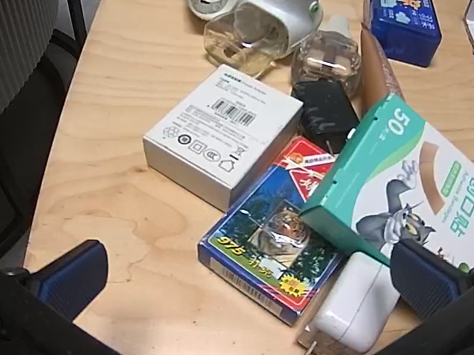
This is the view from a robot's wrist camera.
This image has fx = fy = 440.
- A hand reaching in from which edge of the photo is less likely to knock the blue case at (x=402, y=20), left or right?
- Left
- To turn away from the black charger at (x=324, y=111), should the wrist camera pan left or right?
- Left
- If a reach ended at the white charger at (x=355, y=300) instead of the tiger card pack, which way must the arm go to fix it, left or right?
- Left
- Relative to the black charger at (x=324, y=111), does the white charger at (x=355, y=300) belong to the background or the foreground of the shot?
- The foreground
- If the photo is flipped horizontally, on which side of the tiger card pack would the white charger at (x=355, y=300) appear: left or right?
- Left
